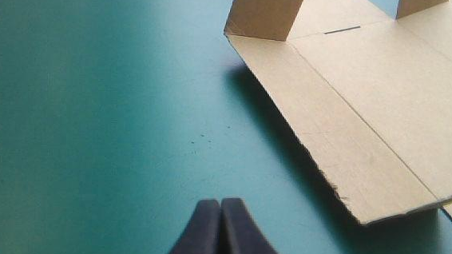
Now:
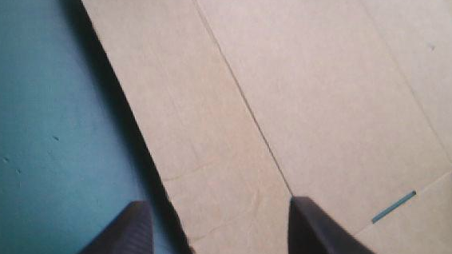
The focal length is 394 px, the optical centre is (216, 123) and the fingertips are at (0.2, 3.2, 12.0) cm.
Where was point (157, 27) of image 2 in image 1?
[284, 70]
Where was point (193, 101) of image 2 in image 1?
[312, 102]
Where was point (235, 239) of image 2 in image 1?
[355, 173]
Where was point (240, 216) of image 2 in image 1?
[358, 163]
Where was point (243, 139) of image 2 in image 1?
[353, 125]
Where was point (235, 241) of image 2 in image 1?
[355, 174]
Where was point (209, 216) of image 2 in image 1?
[332, 157]
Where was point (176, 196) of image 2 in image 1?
[306, 142]
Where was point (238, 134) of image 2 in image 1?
[348, 122]
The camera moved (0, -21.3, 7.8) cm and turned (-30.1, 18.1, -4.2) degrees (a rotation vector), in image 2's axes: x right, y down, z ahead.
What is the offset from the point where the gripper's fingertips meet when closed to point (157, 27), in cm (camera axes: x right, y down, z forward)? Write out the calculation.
Match in image 1: (284, 70)
Lens distortion: small
With the camera's turn undone = (284, 70) rotated by (30.1, -18.1, 4.2) degrees = (170, -180)
Disparity in y = -180 - 27 = -207 px
Pixels from centre = -180 - 123 = -303 px
Depth = (focal length × move down - pixels from centre × move ahead) / disparity = (394 × (-21.3) - (-303) × 7.8) / (-207) = (-8392.2 - (-2363.4)) / (-207) = -6028.8 / (-207) = 29.1 cm
Right of the camera = (x - centre x) × depth / focal length = (157 - 216) × 29.1 / 394 = -4.4 cm
Down from the camera = (y - centre y) × depth / focal length = (27 - 123) × 29.1 / 394 = -7.1 cm
From the fingertips = (right, down, depth) - fingertips = (-4.4, -7.1, 29.1) - (0.2, 3.2, 12.0) = (-4.6, -10.3, 17.1) cm
Between the fingers? no
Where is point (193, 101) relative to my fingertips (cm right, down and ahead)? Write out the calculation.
Match in image 1: (312, 102)
Lens distortion: small
With the camera's turn undone = (312, 102) rotated by (30.1, -18.1, 4.2) degrees = (199, -128)
Disparity in y = -128 - 101 = -229 px
Pixels from centre = -128 - 123 = -251 px
Depth = (focal length × move down - pixels from centre × move ahead) / disparity = (394 × (-21.3) - (-251) × 7.8) / (-229) = (-8392.2 - (-1957.8)) / (-229) = -6434.4 / (-229) = 28.1 cm
Right of the camera = (x - centre x) × depth / focal length = (193 - 216) × 28.1 / 394 = -1.6 cm
Down from the camera = (y - centre y) × depth / focal length = (101 - 123) × 28.1 / 394 = -1.6 cm
From the fingertips = (right, down, depth) - fingertips = (-1.6, -1.6, 28.1) - (0.2, 3.2, 12.0) = (-1.8, -4.8, 16.1) cm
Between the fingers? no
